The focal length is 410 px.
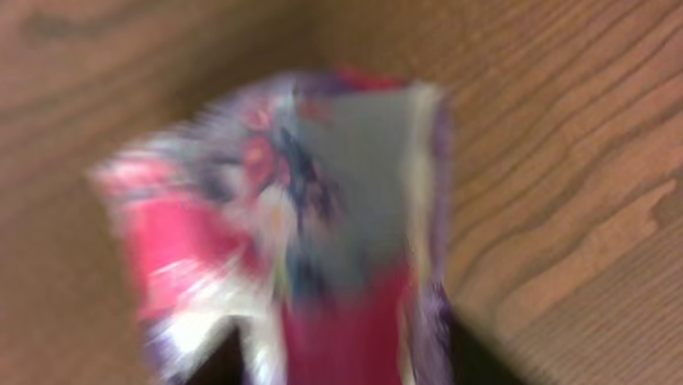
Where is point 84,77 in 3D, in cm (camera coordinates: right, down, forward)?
(-13.8, -6.2, 21.8)

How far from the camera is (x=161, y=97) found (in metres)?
0.218

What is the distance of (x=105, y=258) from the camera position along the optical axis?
0.214 meters

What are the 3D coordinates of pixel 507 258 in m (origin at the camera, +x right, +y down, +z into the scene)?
(0.086, 0.034, 0.214)

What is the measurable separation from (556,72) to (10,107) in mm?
291

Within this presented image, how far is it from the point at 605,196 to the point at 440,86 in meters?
0.104

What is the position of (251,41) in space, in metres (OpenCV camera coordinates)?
(-0.048, -0.080, 0.219)

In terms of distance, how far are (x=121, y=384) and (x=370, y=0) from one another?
240 millimetres

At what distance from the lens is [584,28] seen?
22.0 centimetres

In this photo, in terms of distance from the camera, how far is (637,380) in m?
0.211

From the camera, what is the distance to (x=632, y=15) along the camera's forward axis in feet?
0.722

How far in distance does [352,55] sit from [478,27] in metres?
0.069

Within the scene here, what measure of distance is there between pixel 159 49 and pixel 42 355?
0.566ft

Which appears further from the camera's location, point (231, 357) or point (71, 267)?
point (71, 267)

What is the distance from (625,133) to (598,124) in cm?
1.5

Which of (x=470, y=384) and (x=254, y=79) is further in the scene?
(x=254, y=79)

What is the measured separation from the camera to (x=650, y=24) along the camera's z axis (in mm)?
220

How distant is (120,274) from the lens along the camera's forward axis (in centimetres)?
21.3

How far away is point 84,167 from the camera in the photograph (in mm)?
216

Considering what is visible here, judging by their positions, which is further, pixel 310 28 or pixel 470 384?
pixel 310 28

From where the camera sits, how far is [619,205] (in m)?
0.215
